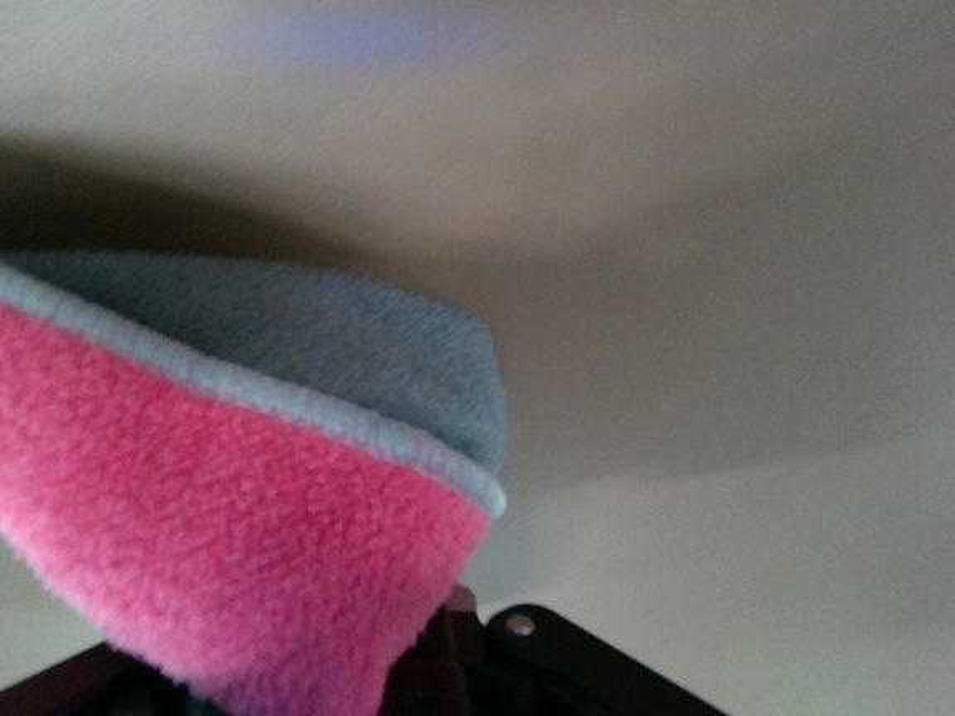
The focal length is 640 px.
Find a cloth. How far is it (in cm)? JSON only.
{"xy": [211, 503], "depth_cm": 9.6}
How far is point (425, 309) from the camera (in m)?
0.136
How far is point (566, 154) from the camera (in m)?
0.122
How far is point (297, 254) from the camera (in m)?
0.136
